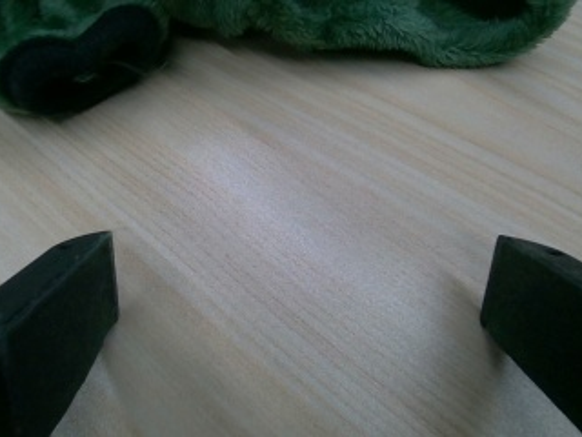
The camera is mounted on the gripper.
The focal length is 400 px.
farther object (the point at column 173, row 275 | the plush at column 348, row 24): the plush at column 348, row 24
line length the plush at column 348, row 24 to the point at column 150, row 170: 8.1 centimeters
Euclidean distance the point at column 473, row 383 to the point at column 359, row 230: 4.5 centimeters
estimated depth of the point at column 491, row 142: 12.9 centimeters
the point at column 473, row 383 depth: 9.5 centimeters
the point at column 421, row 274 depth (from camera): 10.7 centimeters
